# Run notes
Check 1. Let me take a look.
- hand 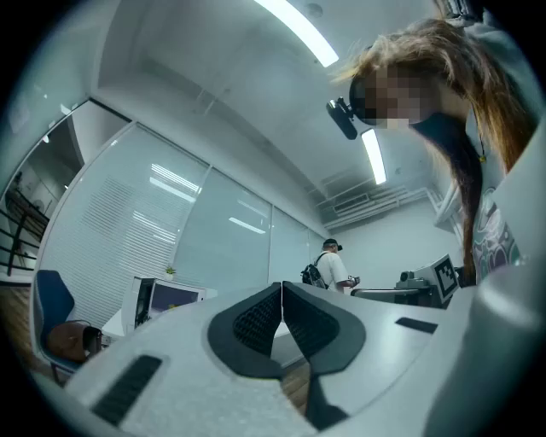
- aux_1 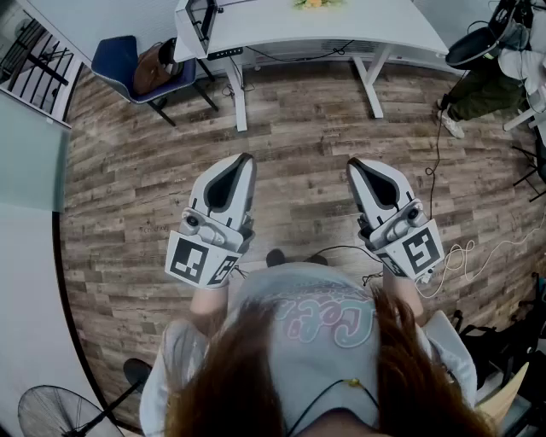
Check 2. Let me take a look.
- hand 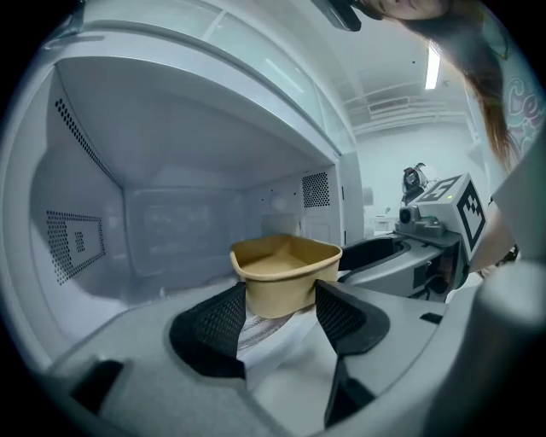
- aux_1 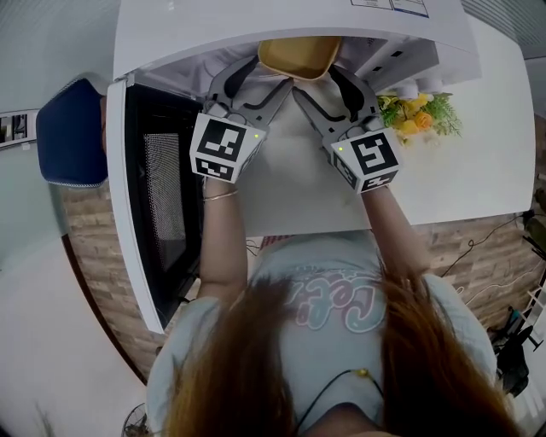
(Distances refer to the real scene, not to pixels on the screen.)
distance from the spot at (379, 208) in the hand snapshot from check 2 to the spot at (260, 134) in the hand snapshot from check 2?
About 3.31 m
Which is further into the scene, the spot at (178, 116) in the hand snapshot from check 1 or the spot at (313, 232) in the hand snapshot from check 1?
The spot at (313, 232) in the hand snapshot from check 1
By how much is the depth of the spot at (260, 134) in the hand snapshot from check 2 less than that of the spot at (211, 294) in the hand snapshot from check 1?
0.63 m
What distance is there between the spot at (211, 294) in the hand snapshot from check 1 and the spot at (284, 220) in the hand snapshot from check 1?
About 1.65 m
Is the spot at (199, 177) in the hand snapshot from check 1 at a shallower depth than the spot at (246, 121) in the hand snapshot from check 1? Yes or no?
Yes
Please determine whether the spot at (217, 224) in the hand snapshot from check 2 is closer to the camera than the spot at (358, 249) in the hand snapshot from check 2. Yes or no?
No
